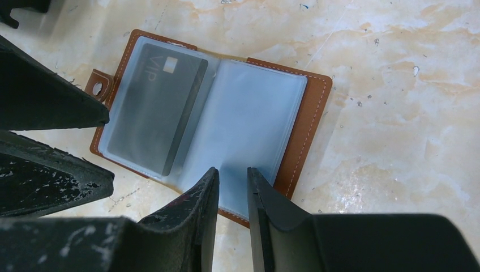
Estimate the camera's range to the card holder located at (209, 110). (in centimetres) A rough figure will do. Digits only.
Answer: 17
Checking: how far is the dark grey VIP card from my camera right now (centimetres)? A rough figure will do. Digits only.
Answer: 18
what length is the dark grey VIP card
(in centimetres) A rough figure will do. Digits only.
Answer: 9
